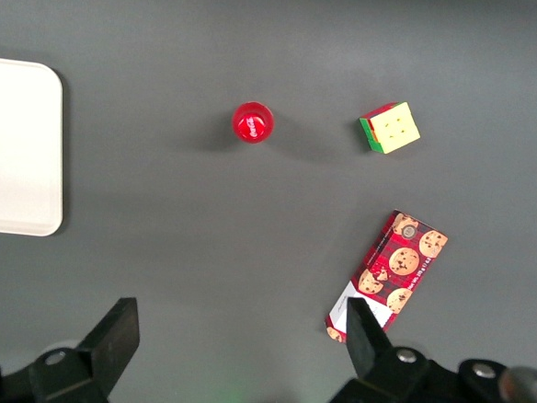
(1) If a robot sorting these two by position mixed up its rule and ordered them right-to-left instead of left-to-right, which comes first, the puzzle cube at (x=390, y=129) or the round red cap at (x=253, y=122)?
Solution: the puzzle cube
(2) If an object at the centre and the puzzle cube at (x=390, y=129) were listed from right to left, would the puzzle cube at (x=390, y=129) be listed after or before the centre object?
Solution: before
